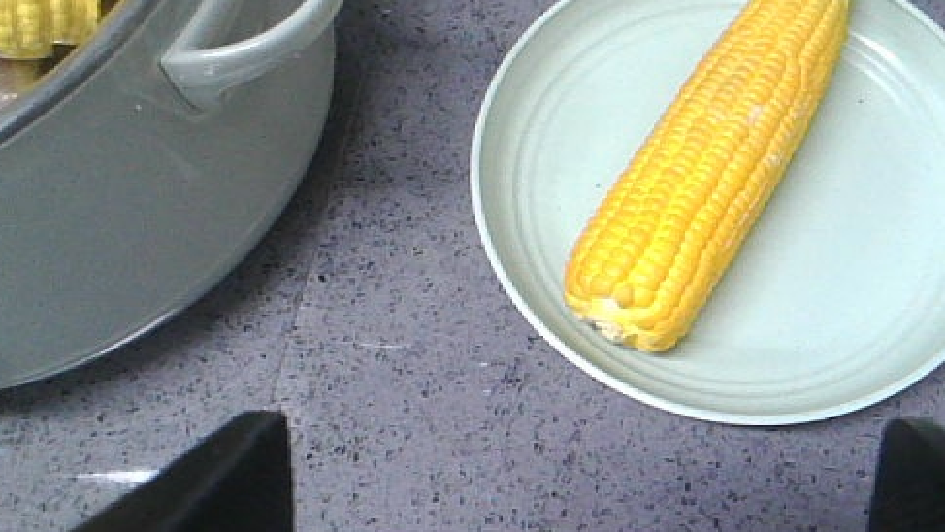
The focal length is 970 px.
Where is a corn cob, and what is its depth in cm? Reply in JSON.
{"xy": [651, 257], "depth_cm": 30.8}
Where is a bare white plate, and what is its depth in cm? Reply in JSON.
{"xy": [870, 266], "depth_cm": 35.1}
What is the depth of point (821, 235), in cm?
35.7
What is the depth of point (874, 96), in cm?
37.7
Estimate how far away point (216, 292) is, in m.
0.360
